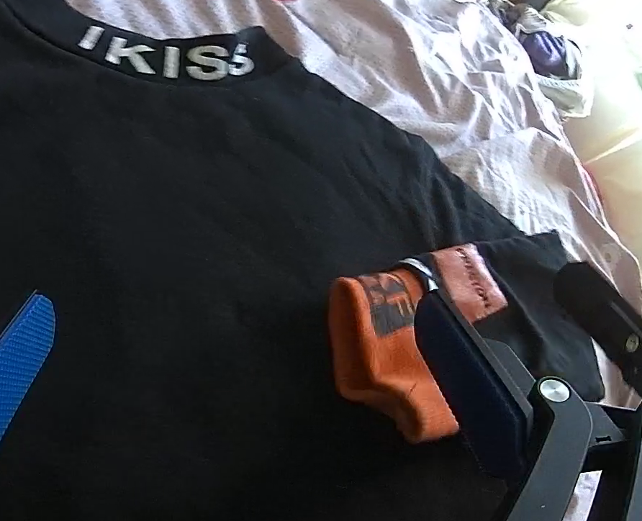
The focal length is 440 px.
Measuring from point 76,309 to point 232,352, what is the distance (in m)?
0.06

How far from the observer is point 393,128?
0.27m

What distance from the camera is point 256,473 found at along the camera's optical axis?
0.15 meters

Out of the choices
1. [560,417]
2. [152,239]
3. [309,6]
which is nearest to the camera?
[560,417]

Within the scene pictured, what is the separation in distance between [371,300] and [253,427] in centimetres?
7.5

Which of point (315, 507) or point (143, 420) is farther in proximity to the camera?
point (315, 507)

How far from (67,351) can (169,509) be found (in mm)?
64

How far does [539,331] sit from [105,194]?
26.1cm

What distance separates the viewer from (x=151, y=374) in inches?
5.45

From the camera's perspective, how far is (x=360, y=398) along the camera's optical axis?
0.19 meters

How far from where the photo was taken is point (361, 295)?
19.4cm

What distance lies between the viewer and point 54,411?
11.5 cm

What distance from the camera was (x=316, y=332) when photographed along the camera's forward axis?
189 mm

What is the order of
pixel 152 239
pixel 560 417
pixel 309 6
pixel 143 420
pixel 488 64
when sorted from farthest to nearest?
pixel 488 64
pixel 309 6
pixel 152 239
pixel 143 420
pixel 560 417

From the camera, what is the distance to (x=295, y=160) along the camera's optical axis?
214 millimetres

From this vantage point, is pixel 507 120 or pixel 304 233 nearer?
pixel 304 233

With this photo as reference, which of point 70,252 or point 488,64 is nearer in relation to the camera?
point 70,252

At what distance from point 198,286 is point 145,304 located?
0.073ft

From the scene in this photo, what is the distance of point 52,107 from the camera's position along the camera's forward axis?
5.62 inches

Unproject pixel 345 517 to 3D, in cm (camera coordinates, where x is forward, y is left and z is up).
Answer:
(16.3, -1.5, -10.8)

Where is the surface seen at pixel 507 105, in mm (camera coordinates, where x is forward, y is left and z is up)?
(446, -216, 160)

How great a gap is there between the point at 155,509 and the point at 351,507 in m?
0.08

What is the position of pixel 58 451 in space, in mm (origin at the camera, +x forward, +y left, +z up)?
(111, 76, -64)
